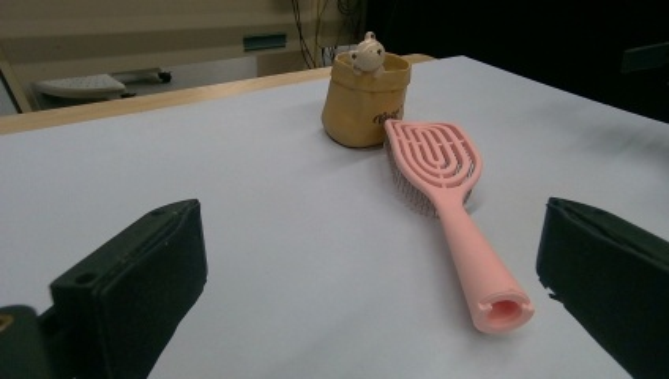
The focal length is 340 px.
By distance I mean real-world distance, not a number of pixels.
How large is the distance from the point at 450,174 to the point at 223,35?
4.666 ft

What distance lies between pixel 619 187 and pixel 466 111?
0.622 ft

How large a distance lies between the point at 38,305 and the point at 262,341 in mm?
121

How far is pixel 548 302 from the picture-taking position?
21.3 cm

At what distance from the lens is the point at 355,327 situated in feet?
0.61

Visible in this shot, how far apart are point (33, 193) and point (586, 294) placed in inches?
12.87

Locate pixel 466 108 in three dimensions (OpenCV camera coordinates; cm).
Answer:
(17.9, -11.1, 46.5)

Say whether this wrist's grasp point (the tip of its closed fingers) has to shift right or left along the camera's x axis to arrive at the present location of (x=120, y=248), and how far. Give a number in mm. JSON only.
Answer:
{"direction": "left", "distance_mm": 49}

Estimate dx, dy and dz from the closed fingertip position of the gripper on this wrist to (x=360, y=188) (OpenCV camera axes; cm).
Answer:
(1.2, -0.8, 17.9)

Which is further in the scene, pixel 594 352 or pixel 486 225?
pixel 486 225

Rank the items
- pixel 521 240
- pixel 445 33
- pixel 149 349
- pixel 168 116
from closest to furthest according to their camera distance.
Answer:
pixel 149 349 → pixel 521 240 → pixel 168 116 → pixel 445 33

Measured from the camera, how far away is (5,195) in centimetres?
24.5

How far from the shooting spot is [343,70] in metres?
0.31

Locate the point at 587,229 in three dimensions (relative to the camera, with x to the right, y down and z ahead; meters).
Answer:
(0.054, 0.009, 0.073)

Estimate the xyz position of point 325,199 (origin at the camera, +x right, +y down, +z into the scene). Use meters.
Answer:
(-0.007, 0.008, 0.276)

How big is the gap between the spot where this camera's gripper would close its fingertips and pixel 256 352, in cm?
10.6

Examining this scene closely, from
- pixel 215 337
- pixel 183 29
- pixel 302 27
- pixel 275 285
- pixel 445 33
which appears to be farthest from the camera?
pixel 302 27

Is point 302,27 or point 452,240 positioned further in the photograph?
point 302,27

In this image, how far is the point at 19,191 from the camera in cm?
24.9

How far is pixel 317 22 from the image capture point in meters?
1.61

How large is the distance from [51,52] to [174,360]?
1361mm

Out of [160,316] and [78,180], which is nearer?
[160,316]

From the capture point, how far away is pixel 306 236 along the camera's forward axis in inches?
9.49

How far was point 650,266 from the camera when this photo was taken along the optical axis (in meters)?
0.06

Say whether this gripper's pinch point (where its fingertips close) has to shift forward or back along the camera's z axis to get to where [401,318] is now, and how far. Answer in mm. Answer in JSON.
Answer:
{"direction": "forward", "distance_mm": 81}

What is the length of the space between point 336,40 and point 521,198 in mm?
1612

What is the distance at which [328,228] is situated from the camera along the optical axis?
25.0cm
